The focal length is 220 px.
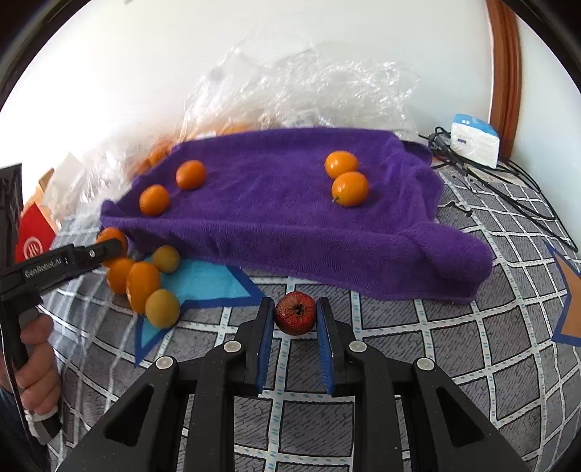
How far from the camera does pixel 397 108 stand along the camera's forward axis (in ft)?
0.96

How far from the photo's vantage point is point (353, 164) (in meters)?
0.21

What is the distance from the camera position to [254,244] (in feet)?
0.48

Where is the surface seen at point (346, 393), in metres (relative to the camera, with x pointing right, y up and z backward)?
(0.018, -0.051, -0.065)

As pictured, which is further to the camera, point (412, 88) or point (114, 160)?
point (114, 160)

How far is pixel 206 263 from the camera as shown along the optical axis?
0.17m

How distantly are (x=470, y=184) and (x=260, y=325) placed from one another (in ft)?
0.94

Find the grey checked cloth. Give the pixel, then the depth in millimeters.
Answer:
(435, 345), 104 millimeters

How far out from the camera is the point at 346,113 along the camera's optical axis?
317 mm

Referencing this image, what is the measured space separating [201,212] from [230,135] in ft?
0.51

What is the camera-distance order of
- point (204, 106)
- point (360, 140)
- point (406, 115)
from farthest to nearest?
point (204, 106), point (406, 115), point (360, 140)

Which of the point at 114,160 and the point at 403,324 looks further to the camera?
the point at 114,160

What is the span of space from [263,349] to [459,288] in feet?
0.40

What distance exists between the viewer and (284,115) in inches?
12.16

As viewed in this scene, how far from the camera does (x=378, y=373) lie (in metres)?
0.06

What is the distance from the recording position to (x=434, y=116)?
0.35 m

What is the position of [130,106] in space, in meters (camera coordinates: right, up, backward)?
(-0.419, 0.359, -0.368)

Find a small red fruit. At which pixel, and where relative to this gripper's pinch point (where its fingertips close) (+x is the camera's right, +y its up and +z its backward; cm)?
(295, 313), offset (-0.1, 0.4, 2.3)

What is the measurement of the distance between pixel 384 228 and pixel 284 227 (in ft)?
0.28
